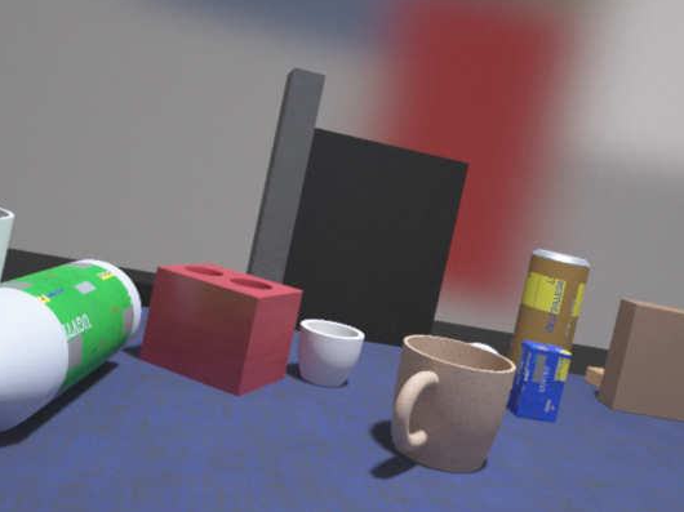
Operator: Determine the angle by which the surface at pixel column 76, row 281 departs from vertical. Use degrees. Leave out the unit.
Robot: 71
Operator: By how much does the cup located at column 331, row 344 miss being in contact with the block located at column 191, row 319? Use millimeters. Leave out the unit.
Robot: 10
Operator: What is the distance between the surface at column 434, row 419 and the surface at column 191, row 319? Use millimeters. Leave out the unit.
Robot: 186
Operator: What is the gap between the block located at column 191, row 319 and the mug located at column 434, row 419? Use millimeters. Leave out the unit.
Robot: 98
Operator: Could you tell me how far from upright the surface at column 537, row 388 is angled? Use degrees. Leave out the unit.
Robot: 0
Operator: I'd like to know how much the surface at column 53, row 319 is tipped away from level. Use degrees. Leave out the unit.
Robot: 45
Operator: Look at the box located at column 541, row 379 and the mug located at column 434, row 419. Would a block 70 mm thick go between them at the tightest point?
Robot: yep
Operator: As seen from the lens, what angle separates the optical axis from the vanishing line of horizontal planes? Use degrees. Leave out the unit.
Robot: 7
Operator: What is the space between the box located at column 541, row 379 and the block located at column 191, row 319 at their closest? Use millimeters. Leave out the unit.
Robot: 192
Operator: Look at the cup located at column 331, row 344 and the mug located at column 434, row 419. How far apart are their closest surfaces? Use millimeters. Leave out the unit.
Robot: 70
